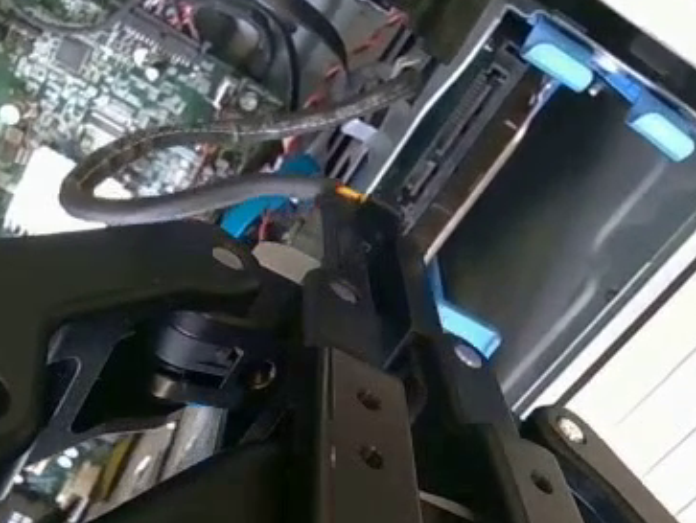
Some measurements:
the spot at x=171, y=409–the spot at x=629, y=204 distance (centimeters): 16.0
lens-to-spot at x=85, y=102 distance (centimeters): 32.3
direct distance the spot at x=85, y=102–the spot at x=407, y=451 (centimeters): 27.6
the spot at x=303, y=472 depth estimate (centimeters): 8.2
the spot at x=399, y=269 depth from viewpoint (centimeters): 14.8
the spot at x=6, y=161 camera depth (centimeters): 33.6
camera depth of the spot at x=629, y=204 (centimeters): 22.1
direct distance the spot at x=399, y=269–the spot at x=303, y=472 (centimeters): 7.0
